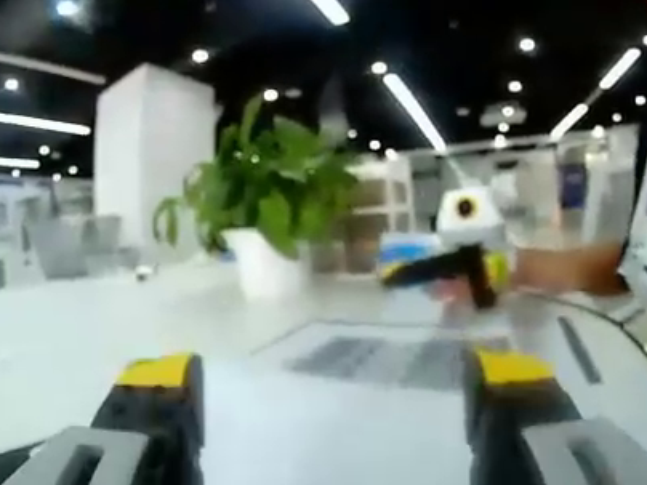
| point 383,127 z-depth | 514.7cm |
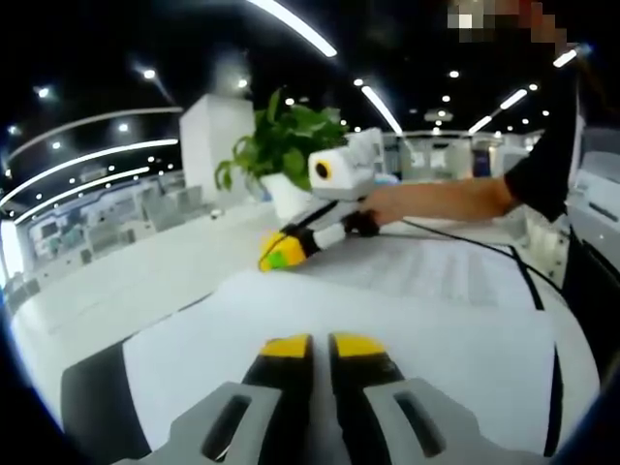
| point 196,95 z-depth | 241.8cm |
